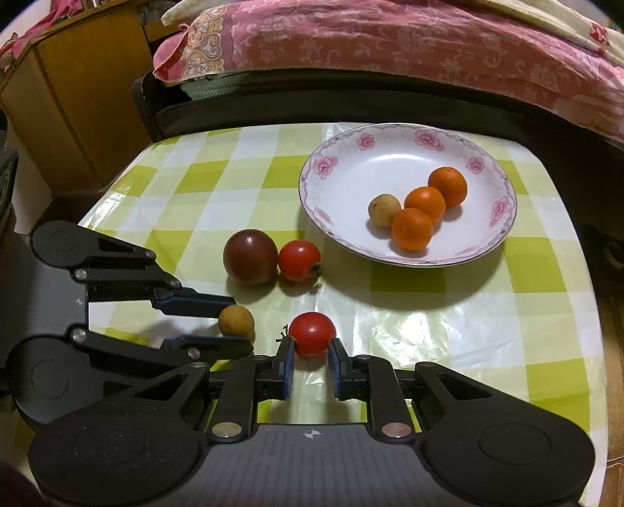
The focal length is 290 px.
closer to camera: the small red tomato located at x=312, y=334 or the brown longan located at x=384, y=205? the small red tomato
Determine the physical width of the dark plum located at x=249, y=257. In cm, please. 4.1 cm
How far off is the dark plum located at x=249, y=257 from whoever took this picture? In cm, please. 19.5 cm
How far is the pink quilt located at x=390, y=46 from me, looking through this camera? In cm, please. 23.8 cm
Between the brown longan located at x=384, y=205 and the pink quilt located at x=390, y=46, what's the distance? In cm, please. 20.6 cm
